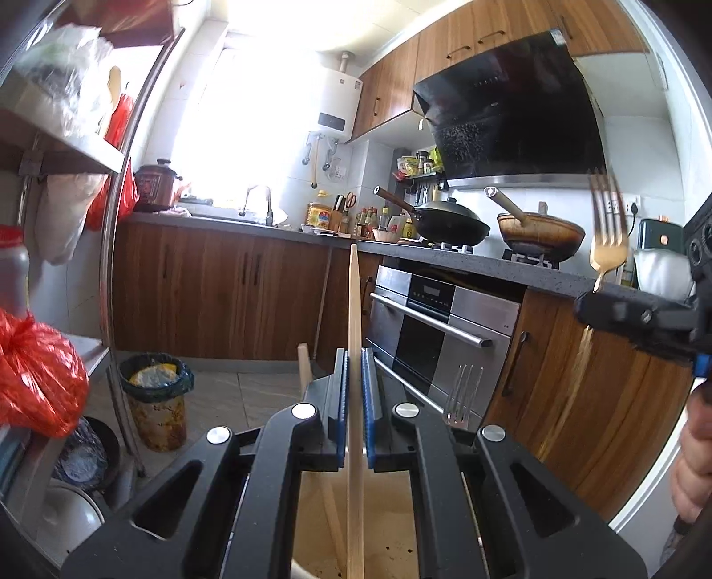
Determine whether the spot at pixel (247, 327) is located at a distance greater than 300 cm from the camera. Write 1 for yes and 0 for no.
0
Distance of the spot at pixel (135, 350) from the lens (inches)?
Approximately 41.8 in.
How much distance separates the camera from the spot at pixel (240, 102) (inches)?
Its depth is about 58.7 in.
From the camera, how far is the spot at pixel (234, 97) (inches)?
Around 57.7 in.
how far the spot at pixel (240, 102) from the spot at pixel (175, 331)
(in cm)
About 158.6 cm, straight-line.
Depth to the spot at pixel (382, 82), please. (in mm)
The camera is 1434 mm from the spot at pixel (382, 82).
